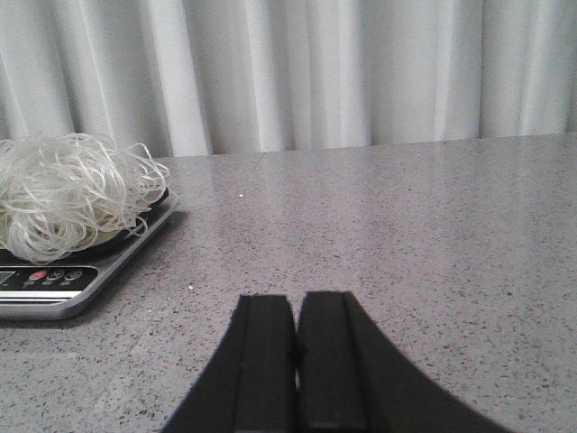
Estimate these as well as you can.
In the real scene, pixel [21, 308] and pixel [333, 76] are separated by 0.53 m, point to point.
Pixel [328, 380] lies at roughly 0.08 m from the camera.
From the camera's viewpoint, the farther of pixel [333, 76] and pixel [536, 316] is pixel [333, 76].
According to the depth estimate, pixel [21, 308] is 0.31 m from the camera.
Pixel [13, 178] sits 0.33 m from the camera.
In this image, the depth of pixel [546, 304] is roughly 0.29 m.
